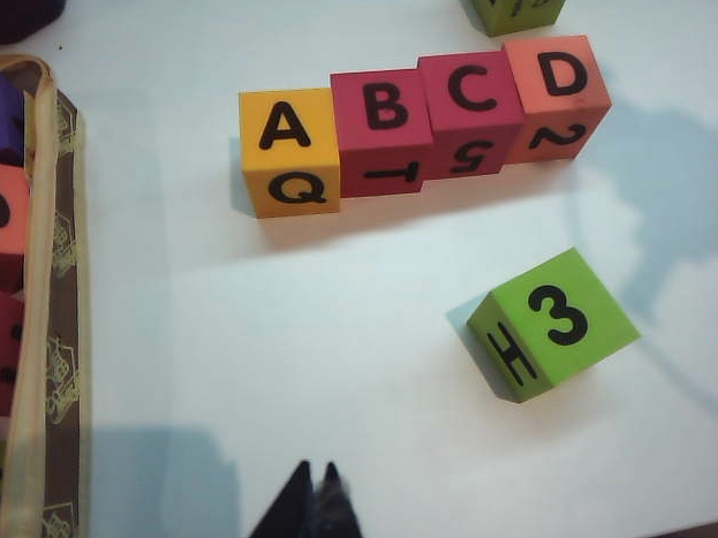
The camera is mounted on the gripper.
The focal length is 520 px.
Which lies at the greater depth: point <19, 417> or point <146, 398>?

point <146, 398>

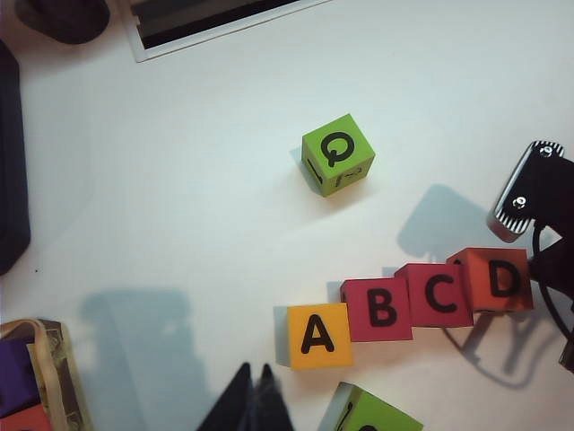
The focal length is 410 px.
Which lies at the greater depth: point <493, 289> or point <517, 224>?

point <493, 289>

